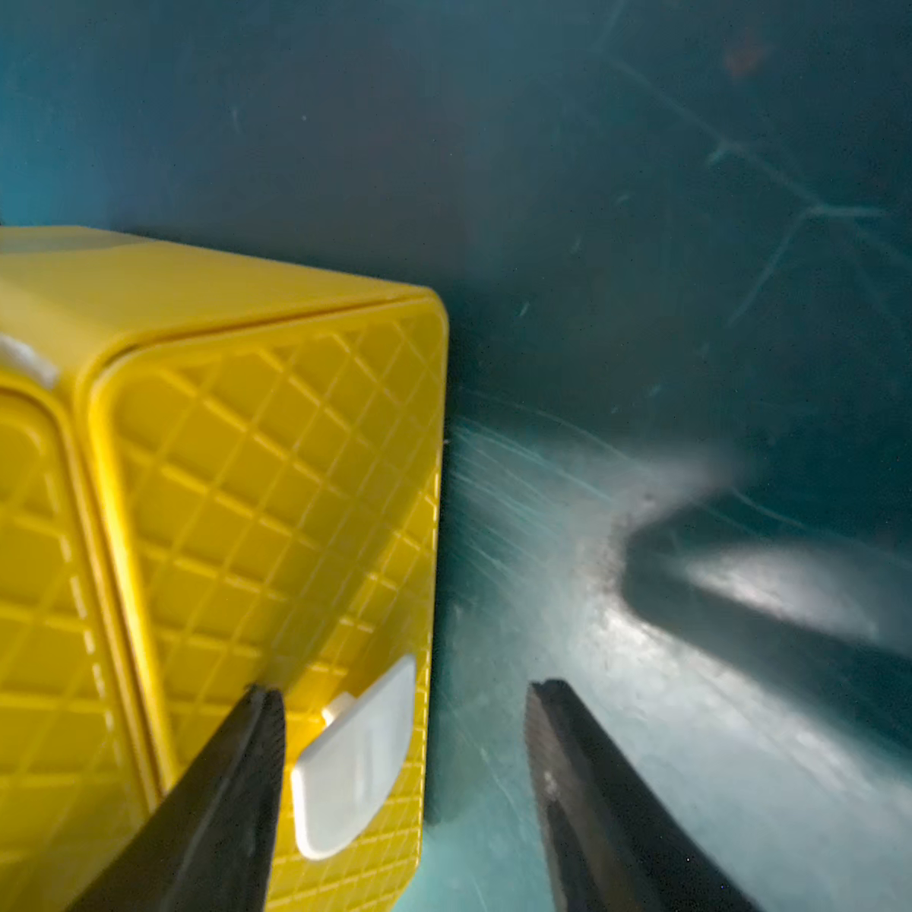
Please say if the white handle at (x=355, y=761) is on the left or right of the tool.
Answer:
left
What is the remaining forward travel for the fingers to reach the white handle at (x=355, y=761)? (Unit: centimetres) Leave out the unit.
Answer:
0.5
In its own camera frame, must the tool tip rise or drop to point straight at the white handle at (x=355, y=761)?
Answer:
down
